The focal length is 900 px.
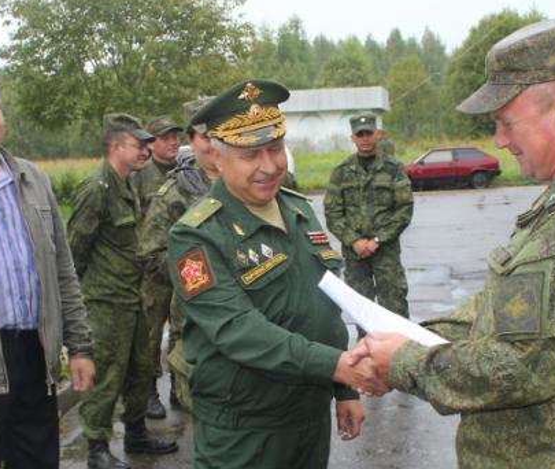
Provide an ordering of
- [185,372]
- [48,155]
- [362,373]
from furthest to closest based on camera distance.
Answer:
[48,155] > [185,372] > [362,373]

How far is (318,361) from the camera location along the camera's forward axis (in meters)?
2.67

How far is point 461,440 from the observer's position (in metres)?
2.35

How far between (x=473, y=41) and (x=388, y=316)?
74432 mm

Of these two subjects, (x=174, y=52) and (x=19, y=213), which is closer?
(x=19, y=213)

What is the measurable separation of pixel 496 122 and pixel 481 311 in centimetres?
50

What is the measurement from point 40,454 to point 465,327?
188 centimetres

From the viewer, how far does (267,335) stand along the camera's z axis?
106 inches

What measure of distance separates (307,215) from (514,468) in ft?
4.08

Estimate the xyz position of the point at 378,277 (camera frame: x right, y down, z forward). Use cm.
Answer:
(88, 38, 785)

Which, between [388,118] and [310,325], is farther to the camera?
[388,118]

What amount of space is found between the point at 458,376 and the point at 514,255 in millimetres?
315

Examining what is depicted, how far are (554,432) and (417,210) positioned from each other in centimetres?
2266

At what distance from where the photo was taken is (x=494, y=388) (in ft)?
6.80

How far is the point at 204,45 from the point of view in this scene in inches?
1023

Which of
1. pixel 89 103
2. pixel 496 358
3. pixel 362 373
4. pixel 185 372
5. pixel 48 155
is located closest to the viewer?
pixel 496 358

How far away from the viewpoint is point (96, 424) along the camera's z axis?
18.0 feet

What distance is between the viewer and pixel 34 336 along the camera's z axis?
347cm

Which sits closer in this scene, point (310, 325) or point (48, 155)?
point (310, 325)

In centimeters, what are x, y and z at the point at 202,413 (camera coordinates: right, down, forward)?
(-25, 59, 295)

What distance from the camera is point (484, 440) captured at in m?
2.26

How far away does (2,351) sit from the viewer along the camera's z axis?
3.31 metres

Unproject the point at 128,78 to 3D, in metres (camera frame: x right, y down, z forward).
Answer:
(-4.28, -4.45, 25.74)
